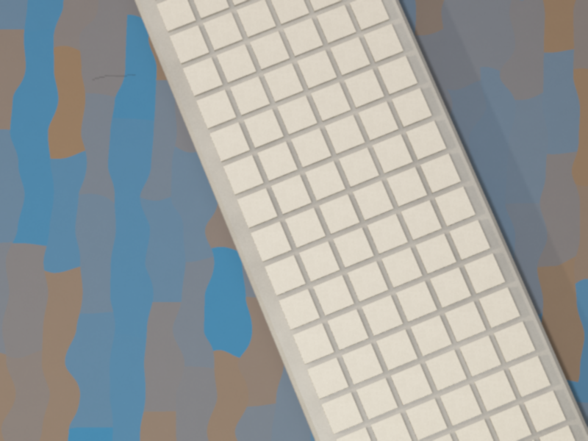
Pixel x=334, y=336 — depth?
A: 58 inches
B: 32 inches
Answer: B
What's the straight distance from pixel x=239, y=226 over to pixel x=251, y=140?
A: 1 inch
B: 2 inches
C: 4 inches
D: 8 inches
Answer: B
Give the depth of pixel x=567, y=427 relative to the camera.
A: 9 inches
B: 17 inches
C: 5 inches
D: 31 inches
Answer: D
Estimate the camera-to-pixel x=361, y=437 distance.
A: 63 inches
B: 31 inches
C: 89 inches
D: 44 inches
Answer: B
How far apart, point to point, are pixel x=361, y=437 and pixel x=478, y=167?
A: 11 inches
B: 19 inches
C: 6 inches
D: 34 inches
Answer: C
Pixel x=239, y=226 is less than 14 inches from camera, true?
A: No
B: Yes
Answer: A
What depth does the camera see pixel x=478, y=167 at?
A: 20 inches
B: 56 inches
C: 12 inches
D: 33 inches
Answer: D
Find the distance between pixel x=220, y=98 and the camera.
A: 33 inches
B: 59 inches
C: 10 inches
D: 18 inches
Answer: A
